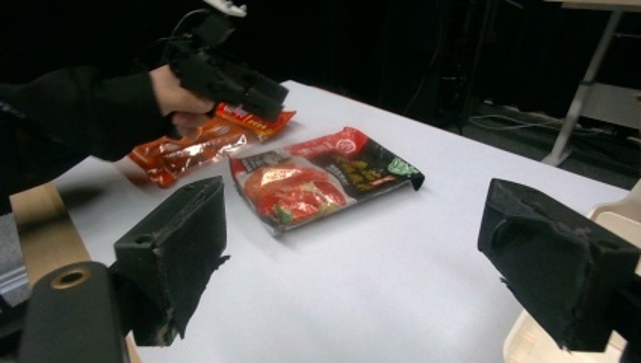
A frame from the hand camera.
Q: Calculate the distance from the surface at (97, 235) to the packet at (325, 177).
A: 0.26 metres
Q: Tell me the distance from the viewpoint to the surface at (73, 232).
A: 0.38 metres
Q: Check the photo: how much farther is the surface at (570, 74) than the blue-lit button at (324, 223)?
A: Not in frame
